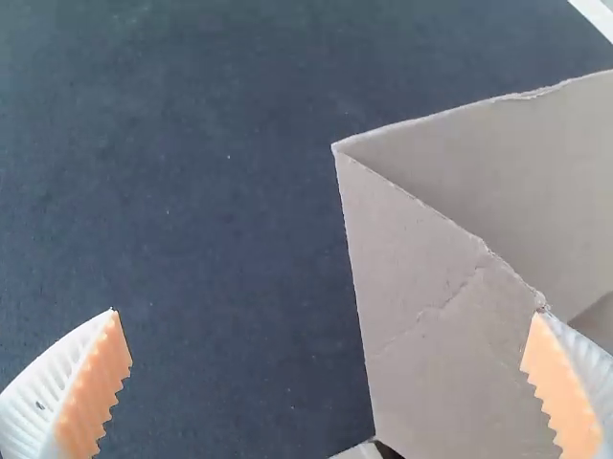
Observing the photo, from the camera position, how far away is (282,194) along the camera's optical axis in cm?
35.7

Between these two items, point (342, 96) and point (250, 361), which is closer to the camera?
point (250, 361)

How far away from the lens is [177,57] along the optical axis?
0.413 metres

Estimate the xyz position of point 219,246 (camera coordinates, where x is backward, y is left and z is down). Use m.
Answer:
(-0.331, 0.070, 0.005)

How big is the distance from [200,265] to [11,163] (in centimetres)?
18.7

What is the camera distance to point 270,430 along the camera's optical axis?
0.914 feet

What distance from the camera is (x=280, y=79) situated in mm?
413

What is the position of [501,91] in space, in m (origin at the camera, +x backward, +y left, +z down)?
(-0.450, -0.158, -0.137)

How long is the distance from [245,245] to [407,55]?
243 mm

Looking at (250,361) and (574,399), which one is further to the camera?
(250,361)

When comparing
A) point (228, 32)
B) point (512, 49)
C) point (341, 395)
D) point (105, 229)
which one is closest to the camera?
point (341, 395)

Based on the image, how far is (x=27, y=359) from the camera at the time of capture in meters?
0.271

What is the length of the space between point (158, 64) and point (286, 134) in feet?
0.447

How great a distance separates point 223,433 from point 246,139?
0.210 meters

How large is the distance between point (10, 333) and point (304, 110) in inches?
10.85

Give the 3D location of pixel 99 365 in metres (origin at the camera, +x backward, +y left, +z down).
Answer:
(-0.107, 0.053, 0.029)

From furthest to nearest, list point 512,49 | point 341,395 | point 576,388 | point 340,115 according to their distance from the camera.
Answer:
point 512,49 > point 340,115 > point 341,395 > point 576,388

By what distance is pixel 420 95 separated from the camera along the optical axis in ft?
1.404

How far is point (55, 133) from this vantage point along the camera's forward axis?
357 millimetres

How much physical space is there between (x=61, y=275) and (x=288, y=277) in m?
0.151

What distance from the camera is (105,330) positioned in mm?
114

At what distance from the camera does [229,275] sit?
32.2 cm
